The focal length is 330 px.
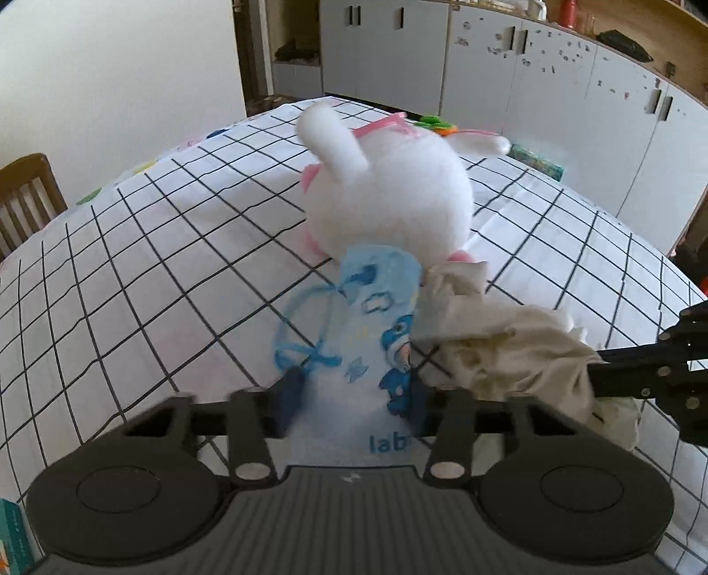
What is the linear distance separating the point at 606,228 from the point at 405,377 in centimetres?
28.8

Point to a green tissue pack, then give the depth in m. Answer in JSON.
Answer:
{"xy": [536, 162], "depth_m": 1.497}

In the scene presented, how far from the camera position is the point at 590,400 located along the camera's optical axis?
4.95 inches

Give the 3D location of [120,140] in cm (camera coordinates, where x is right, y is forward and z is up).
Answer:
(-71.2, 75.6, 47.9)

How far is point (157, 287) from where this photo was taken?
0.207 m

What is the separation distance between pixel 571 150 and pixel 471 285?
1.783 metres

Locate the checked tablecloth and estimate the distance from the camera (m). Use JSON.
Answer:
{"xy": [155, 274], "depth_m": 0.214}

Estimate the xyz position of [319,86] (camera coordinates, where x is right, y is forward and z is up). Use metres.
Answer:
(-0.239, 2.183, 1.611)

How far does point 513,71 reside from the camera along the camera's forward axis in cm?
128.3

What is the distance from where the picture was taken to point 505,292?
20.2 cm

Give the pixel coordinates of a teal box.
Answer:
(13, 540)

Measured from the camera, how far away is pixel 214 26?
29.60 inches

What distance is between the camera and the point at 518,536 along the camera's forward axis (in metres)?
0.039

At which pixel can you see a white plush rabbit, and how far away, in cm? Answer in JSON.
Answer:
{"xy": [390, 195], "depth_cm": 15.8}

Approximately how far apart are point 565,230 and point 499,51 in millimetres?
1684

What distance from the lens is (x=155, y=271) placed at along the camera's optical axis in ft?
0.711

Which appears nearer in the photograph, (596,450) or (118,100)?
(596,450)

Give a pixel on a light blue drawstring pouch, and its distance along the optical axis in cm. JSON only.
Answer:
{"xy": [372, 336], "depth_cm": 13.4}

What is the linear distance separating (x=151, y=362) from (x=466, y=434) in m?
0.176

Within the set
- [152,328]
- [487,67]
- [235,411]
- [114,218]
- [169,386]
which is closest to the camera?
[235,411]

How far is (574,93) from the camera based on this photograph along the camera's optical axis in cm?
114.0

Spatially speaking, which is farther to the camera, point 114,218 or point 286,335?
point 114,218
